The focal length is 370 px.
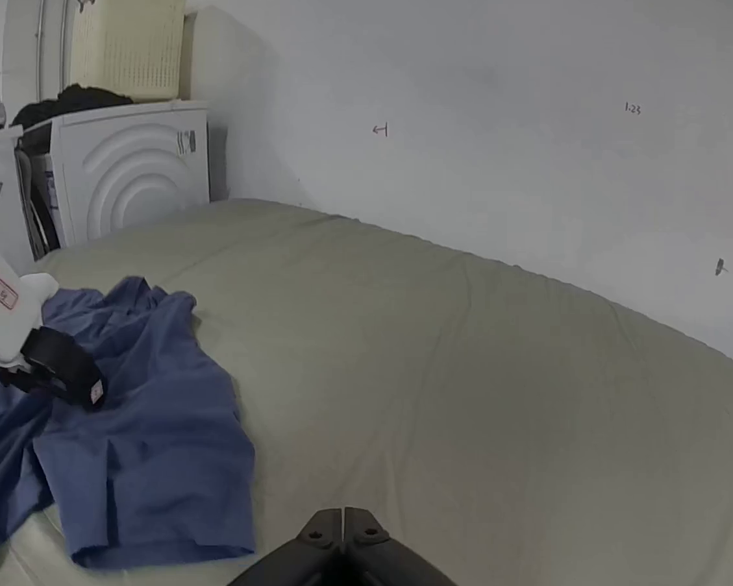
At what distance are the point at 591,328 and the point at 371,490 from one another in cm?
54.1

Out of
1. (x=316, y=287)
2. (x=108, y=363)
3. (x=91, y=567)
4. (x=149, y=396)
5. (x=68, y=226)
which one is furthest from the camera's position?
(x=68, y=226)

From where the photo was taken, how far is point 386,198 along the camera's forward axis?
1.081 meters

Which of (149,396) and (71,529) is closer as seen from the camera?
(71,529)

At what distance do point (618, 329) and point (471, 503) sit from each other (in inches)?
21.90

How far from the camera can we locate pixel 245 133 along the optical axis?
1245mm

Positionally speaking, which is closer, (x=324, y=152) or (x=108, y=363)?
(x=108, y=363)

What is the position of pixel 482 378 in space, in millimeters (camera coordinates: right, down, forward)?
(139, 98, 416)

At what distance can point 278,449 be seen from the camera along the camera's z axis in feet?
0.946

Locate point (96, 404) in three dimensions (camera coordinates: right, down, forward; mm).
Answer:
(-254, 95, 272)

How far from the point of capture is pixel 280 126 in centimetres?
116.7

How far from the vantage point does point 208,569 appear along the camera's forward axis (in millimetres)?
181

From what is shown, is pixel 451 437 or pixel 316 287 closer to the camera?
pixel 451 437

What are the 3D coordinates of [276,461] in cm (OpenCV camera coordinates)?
(-7.4, 13.9, 27.7)

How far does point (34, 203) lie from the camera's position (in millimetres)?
710

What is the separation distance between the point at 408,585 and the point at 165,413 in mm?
291

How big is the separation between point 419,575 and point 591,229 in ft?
3.200

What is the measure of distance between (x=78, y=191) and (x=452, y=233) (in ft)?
3.429

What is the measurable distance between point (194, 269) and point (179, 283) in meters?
0.065

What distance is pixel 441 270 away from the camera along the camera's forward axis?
29.25 inches

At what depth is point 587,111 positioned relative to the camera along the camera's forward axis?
0.743 meters

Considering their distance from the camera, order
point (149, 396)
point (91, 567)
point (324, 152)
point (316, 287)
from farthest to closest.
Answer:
1. point (324, 152)
2. point (316, 287)
3. point (149, 396)
4. point (91, 567)

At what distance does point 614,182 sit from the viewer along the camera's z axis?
76.6 centimetres
